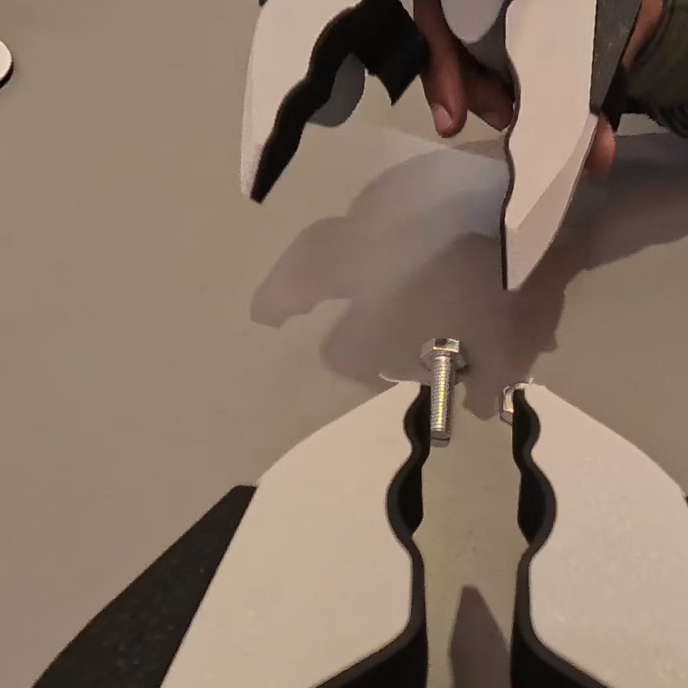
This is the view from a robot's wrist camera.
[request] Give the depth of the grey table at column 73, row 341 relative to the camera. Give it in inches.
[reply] 10 inches or so.
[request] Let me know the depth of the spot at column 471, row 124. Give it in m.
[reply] 0.34 metres, roughly.
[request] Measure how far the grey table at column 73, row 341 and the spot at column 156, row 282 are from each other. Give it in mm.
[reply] It's about 39 millimetres.
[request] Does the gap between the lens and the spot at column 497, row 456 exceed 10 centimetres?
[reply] yes
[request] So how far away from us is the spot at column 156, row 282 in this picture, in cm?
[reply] That's 27 centimetres.
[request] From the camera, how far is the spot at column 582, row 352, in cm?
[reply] Its depth is about 24 centimetres.
